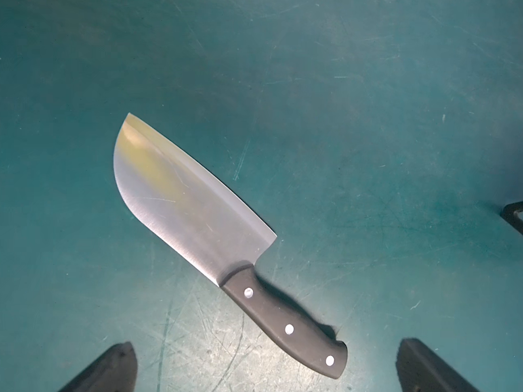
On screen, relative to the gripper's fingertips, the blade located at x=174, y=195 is higher.
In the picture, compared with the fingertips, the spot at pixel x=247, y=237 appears higher.
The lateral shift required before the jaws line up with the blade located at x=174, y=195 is 7.6 centimetres to the left.
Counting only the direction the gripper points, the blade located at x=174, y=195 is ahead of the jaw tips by 13.3 centimetres.
